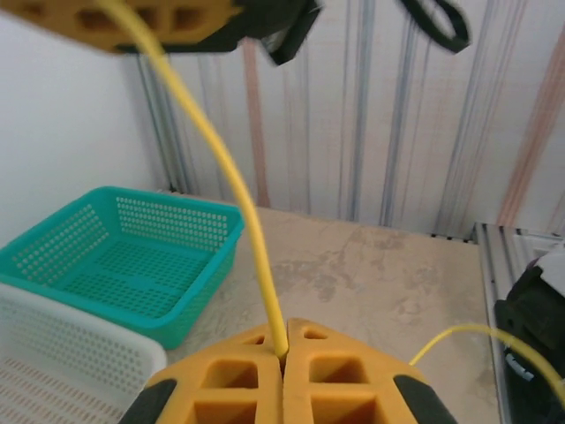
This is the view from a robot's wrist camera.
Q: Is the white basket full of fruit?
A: No, no fruit is visible in it.
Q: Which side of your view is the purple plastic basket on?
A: The left, but it's teal, not purple.
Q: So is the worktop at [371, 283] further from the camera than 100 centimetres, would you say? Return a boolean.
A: False
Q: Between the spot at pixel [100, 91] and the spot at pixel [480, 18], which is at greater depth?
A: The spot at pixel [100, 91]
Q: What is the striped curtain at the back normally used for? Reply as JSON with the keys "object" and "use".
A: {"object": "curtain", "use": "covering a window or screening off an area"}
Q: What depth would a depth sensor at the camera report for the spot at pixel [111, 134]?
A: 77.7 centimetres
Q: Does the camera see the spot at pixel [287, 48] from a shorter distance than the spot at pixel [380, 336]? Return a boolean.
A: True
